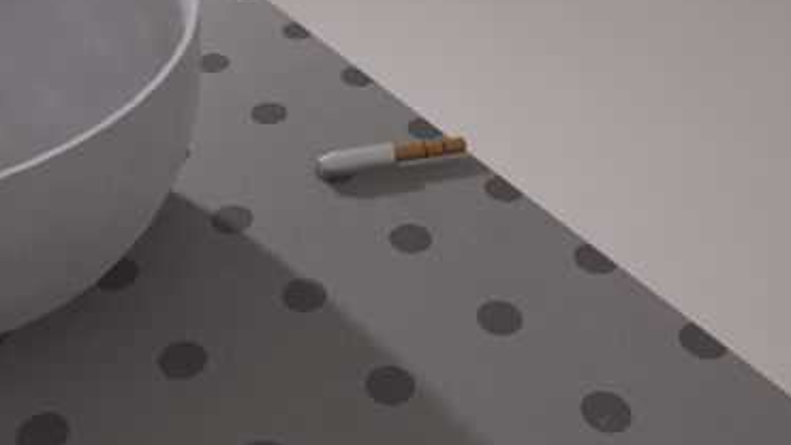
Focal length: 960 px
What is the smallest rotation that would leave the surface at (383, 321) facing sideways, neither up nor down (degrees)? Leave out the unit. 90
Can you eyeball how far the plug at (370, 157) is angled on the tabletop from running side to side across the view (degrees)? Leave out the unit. 16
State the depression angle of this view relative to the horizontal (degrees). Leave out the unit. 43
